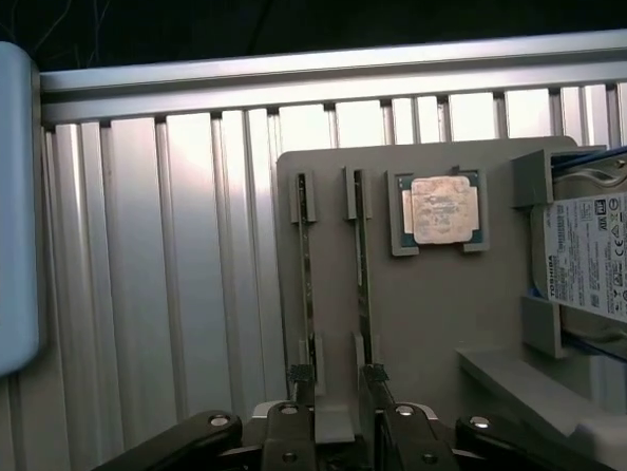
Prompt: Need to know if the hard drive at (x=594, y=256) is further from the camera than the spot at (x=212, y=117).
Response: nope

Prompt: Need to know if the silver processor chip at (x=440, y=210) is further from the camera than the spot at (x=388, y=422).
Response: yep

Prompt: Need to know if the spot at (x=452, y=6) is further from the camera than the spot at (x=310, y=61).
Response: yep

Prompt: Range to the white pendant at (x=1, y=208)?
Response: 25.6 cm

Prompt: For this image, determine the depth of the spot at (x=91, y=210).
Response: 29.0 cm

